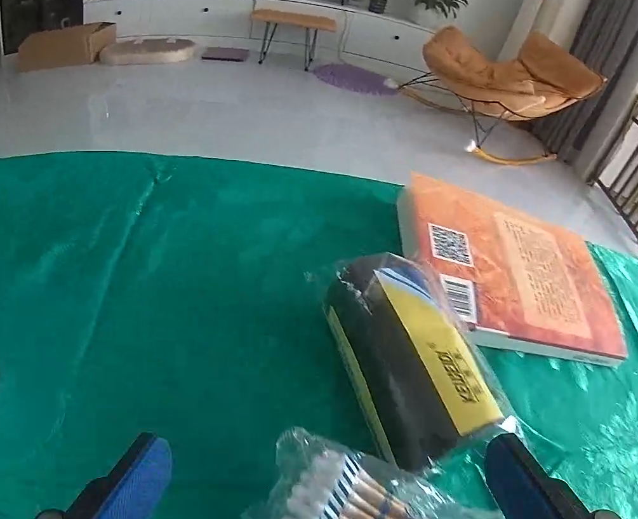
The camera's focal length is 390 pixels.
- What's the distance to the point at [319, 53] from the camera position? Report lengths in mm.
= 2283
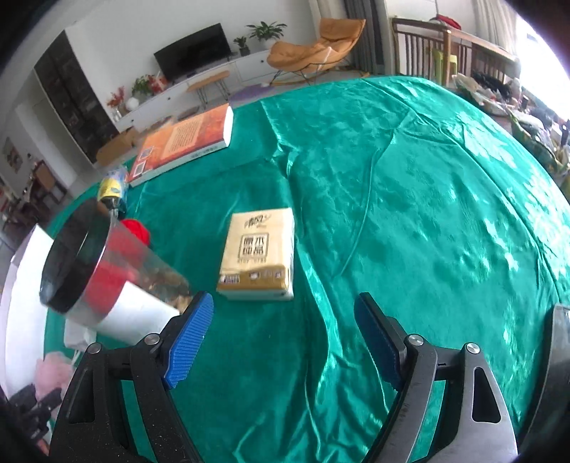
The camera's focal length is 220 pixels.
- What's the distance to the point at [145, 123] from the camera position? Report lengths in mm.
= 2209
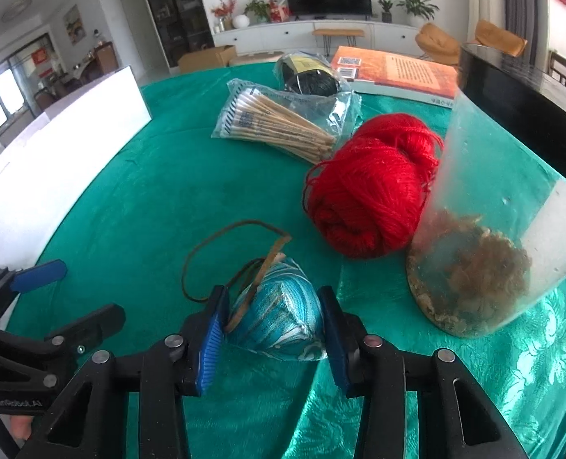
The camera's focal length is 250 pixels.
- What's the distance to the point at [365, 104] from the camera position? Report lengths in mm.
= 264
